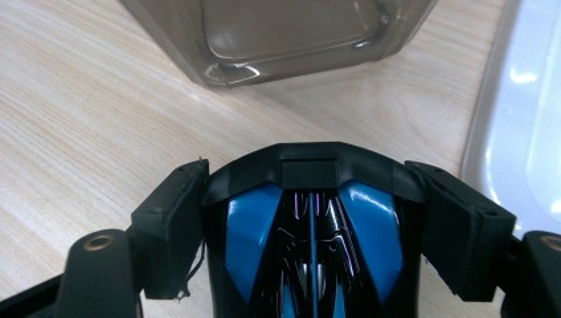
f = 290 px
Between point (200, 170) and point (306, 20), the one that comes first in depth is point (200, 170).
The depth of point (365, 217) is 8cm.
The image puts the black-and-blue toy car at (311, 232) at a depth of 8cm.
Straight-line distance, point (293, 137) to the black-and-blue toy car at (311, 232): 7cm.
